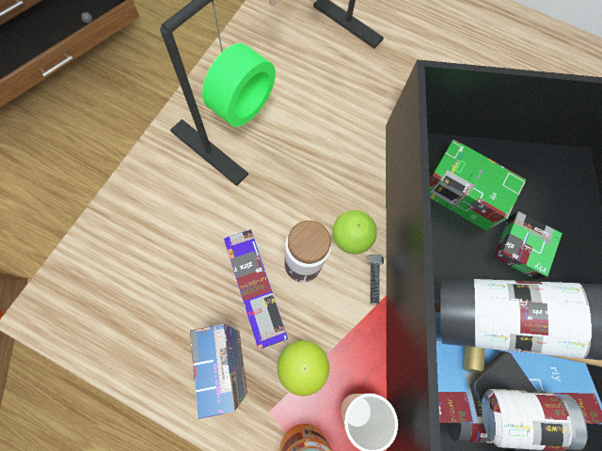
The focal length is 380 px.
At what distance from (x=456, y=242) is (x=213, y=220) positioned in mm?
410

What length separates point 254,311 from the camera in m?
0.554

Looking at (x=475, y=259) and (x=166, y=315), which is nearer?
(x=166, y=315)

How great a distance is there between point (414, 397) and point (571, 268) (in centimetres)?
39.5

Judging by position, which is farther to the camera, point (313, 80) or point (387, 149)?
point (313, 80)

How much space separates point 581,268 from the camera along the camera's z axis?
0.640m

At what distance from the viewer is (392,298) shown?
57.3 cm

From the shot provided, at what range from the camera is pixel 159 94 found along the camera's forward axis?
1.622 meters

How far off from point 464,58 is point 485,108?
20.6 centimetres

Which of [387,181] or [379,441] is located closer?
[379,441]

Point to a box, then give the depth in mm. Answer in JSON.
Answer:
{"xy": [528, 245], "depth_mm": 616}

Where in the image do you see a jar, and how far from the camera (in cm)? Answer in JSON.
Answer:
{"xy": [307, 250], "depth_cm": 47.8}

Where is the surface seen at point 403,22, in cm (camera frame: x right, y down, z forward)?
(21.5, -42.4, 79.1)

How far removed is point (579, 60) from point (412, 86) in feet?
1.605

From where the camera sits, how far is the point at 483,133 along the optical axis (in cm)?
69.6

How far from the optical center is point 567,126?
65.7 centimetres

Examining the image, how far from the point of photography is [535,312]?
43.9 cm

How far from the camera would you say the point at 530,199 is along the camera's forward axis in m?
0.675

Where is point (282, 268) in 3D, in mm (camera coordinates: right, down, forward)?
(-30, 69, 616)
